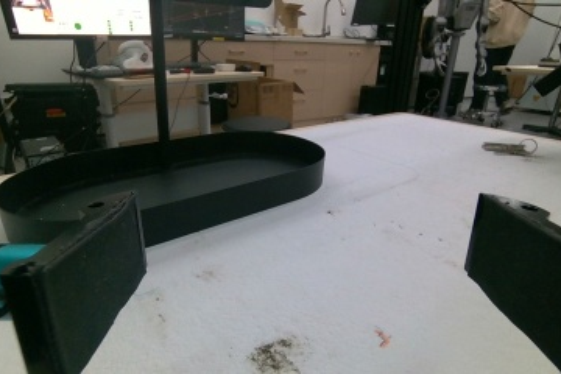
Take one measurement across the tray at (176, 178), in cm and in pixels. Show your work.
Real size ≈ 26.0 cm
Edge pixels: (1, 215), (323, 169)
Apparent size = √((323 − 1)² + (215 − 169)²) = 325 px
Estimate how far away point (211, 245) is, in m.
0.246
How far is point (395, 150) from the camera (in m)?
0.494
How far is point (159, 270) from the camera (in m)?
0.217
